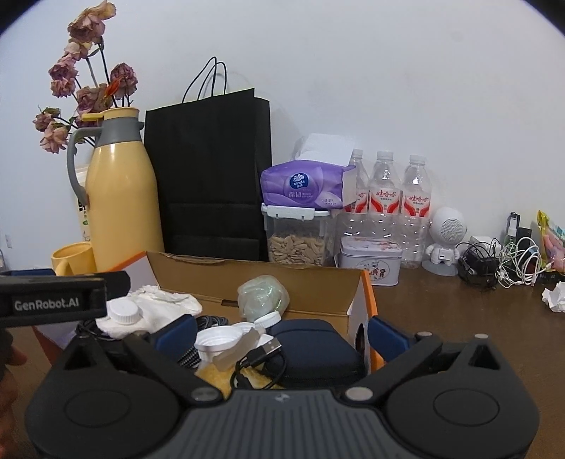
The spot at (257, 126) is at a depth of 16.0 in.
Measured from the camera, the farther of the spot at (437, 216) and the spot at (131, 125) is the spot at (437, 216).
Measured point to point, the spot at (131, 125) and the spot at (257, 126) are 8.7 in apart.
